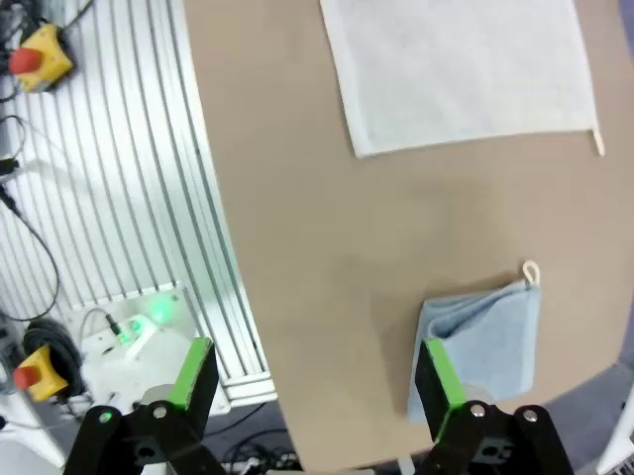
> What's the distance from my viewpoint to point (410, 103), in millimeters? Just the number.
329
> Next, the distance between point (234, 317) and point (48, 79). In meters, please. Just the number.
0.454
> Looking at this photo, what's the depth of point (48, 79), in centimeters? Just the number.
36.0
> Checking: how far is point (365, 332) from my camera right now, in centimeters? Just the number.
39.4
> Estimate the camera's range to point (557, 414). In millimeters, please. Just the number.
1720
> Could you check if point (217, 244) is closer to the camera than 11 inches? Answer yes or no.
No.
